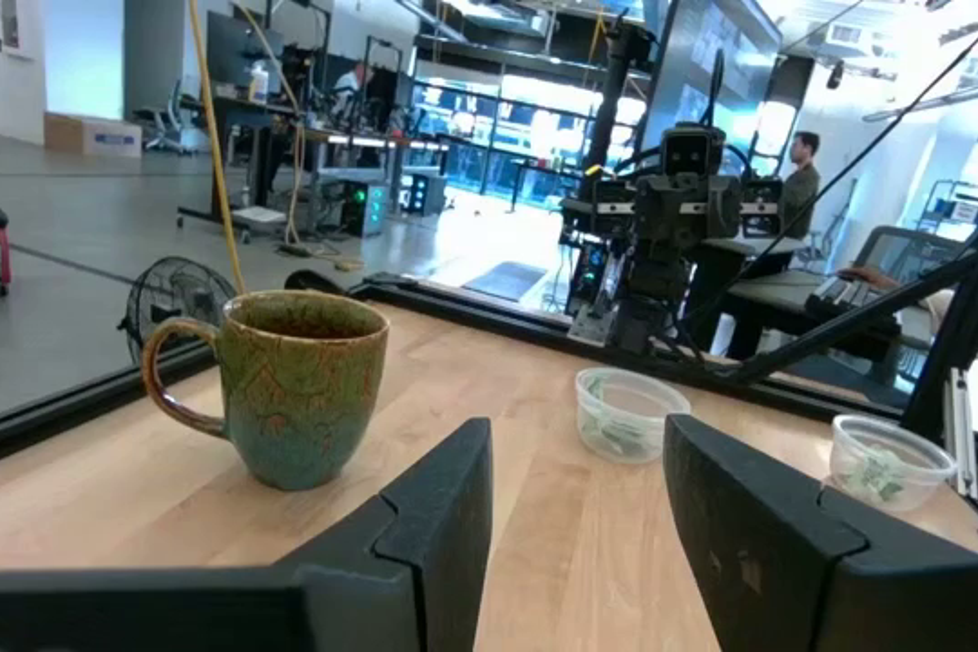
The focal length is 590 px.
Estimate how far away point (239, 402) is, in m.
0.363
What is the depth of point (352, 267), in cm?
421.7
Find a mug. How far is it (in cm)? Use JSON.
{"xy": [301, 341], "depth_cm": 34.2}
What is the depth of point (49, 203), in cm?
432.0
